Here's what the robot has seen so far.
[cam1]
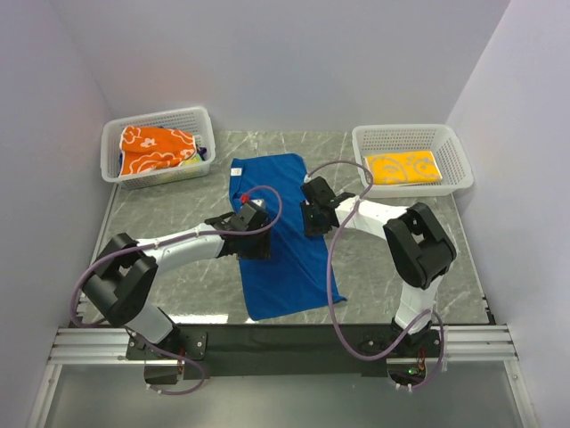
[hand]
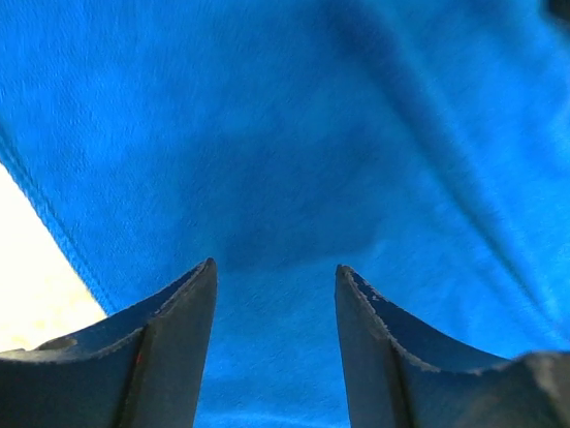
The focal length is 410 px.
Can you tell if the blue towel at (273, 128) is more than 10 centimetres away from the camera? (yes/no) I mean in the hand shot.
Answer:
Yes.
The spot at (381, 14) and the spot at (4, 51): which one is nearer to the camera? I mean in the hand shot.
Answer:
The spot at (4, 51).
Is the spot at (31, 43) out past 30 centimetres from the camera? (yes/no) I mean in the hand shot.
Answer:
No.
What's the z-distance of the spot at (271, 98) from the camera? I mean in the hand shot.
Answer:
14.5 centimetres.
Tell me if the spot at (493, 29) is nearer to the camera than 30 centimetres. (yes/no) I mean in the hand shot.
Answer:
Yes.
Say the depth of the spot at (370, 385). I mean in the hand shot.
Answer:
8.2 centimetres.
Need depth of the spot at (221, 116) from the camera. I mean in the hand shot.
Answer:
14.3 centimetres.
